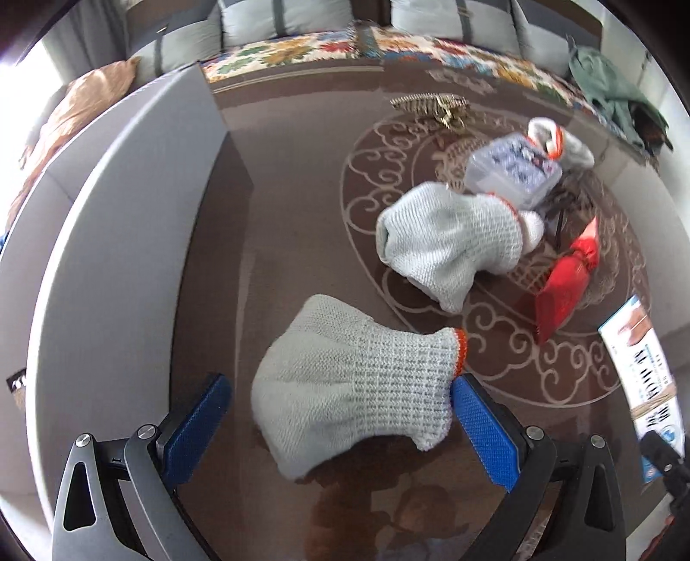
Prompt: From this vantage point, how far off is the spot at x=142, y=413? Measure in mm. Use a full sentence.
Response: The z-distance from the camera to the spot at x=142, y=413 is 113 mm.

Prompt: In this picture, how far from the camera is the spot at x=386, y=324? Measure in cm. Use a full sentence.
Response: The distance between the lens and the spot at x=386, y=324 is 15.1 cm.

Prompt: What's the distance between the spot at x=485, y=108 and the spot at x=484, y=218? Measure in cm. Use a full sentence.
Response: The actual distance between the spot at x=485, y=108 and the spot at x=484, y=218 is close to 25.6 cm.

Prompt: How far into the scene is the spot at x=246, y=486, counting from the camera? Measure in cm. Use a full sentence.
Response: The spot at x=246, y=486 appears at a camera distance of 12.1 cm.

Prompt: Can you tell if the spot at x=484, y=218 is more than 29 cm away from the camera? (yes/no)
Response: no

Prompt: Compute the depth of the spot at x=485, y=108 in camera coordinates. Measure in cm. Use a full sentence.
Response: The spot at x=485, y=108 lies at roughly 23.7 cm from the camera.

